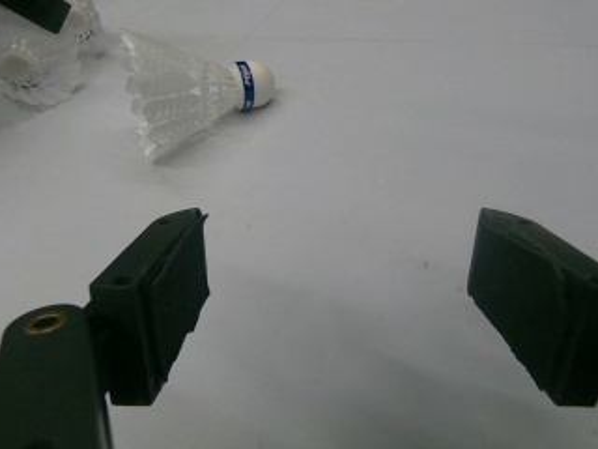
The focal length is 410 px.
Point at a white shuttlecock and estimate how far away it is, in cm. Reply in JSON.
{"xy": [27, 57], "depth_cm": 26.8}
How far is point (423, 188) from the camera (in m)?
0.170
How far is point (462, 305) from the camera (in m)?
0.130
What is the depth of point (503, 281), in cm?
8.5
